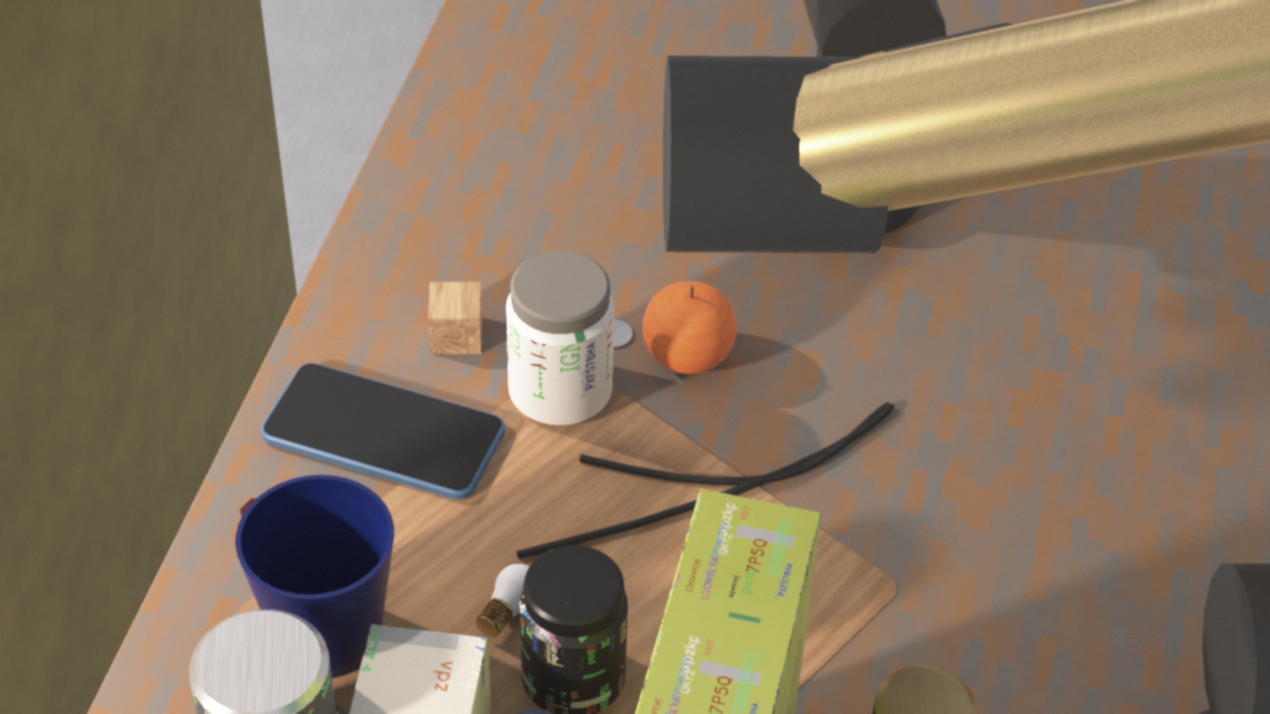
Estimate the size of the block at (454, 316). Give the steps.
Physical span ≈ 4.7 cm
Endpoints: (454, 282), (454, 353)
Apparent span = 353 - 282 = 71 px
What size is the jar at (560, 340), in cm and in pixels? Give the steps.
Physical span ≈ 11.3 cm
Endpoints: (560, 251), (560, 424)
Apparent span = 424 - 251 = 173 px
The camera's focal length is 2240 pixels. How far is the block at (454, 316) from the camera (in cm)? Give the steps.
Distance from the camera = focal length * physical span / apparent span = 2240 * 4.7 / 71 = 148.3 cm
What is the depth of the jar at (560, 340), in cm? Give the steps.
Distance from the camera = focal length * physical span / apparent span = 2240 * 11.3 / 173 = 146.3 cm
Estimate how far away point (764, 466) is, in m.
1.435
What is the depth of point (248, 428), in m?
1.446
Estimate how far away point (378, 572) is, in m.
1.253
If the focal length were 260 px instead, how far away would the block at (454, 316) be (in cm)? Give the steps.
Distance from the camera = focal length * physical span / apparent span = 260 * 4.7 / 71 = 17.2 cm
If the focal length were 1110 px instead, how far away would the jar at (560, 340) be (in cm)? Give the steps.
Distance from the camera = focal length * physical span / apparent span = 1110 * 11.3 / 173 = 72.5 cm
